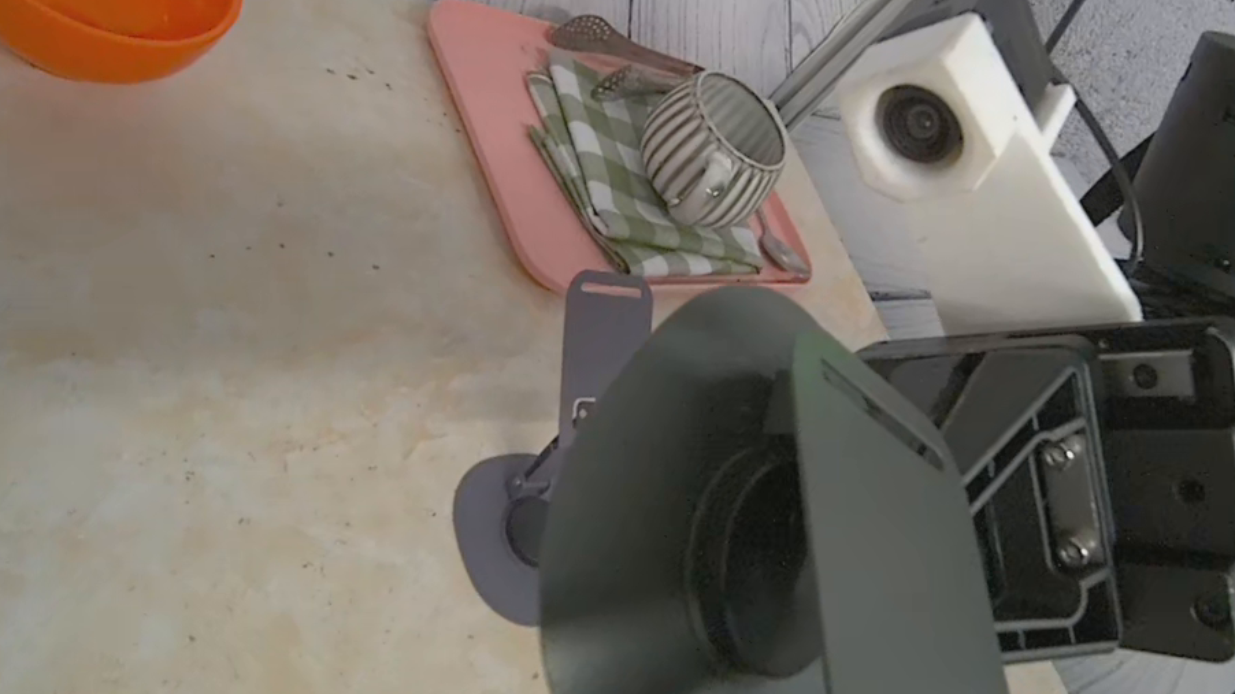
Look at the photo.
**4 cm wide hole, the striped mug pass or not
Reply YES or NO.**
NO

**distance camera the striped mug
A rough figure will do.**
approx. 62 cm

**Looking at this photo, what's the depth of the pink tray? A rough figure will do.**
approx. 63 cm

**How far from the pink tray @ [493, 45] is the striped mug @ [712, 132]? A rough figure will do.**
approx. 16 cm

